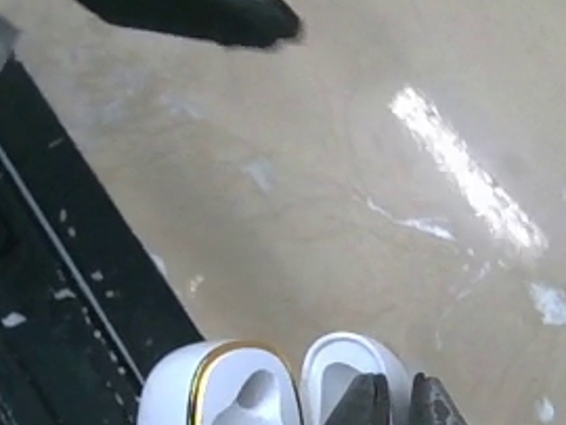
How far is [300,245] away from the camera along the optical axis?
15.97 inches

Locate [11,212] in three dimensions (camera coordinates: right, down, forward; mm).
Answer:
(-141, 1, 460)

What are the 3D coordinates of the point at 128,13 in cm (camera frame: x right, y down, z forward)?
(-3.0, -4.0, 17.6)

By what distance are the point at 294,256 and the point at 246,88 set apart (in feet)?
0.32

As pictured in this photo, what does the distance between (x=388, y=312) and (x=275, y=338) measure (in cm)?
5.6

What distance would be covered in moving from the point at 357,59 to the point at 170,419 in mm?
317

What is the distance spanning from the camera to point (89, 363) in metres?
0.42

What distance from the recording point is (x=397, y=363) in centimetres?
14.6

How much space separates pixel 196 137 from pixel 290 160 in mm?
54

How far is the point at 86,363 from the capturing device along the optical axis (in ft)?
1.37

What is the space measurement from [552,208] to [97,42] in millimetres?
265

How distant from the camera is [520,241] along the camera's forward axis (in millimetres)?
372

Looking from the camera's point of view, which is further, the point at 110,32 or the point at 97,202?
the point at 110,32

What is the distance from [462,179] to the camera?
39.1 centimetres

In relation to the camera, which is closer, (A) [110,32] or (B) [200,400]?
(B) [200,400]

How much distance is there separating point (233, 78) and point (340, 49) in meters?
0.06

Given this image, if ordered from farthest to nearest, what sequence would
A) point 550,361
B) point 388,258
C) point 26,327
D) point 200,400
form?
point 26,327, point 388,258, point 550,361, point 200,400

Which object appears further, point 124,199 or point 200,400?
point 124,199

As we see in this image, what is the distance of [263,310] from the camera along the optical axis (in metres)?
0.40

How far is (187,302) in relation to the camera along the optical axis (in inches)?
16.31

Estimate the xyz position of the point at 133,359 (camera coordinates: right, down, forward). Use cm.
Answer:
(-7.3, 7.2, 41.5)

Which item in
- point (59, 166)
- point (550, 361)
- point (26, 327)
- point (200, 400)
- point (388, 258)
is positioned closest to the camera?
point (200, 400)

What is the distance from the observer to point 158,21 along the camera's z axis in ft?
0.56
